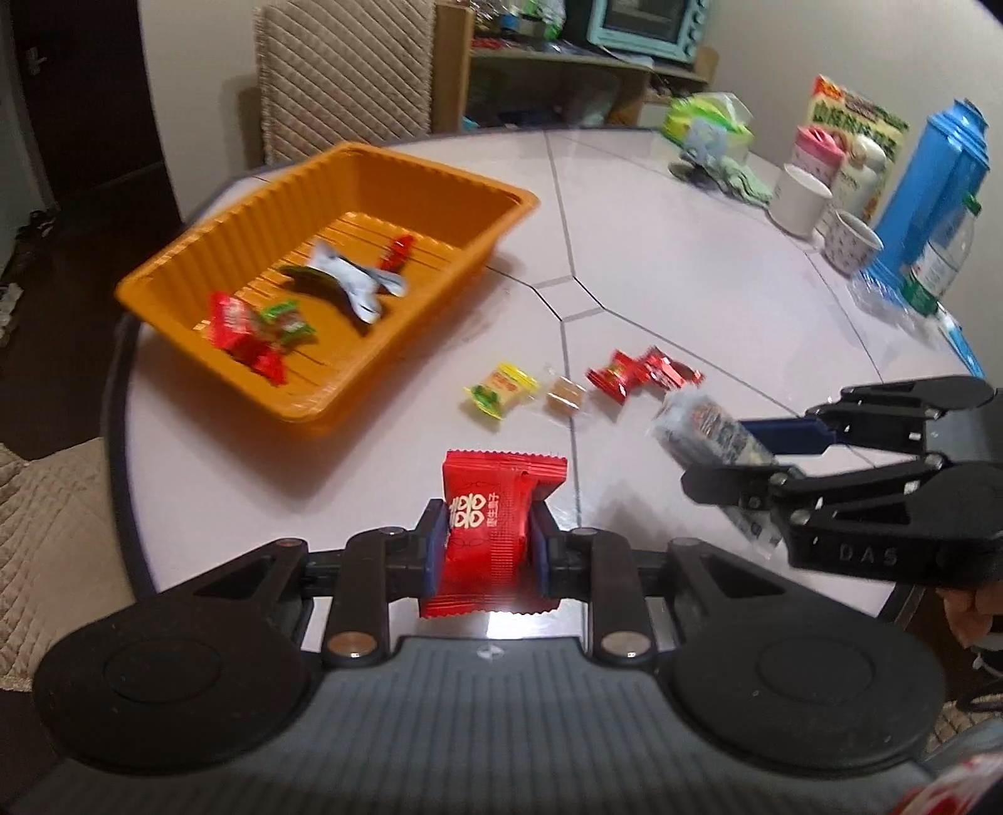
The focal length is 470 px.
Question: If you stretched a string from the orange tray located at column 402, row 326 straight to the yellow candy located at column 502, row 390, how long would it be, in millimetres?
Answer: It's about 82 millimetres.

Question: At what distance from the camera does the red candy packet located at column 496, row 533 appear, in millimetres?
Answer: I'd estimate 143 millimetres.

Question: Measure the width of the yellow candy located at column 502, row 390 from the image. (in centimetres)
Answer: I'd say 2.6 centimetres.

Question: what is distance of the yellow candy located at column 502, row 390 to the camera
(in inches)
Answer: 11.8 inches.

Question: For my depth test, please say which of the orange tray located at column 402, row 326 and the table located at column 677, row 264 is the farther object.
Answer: The table lies farther out.

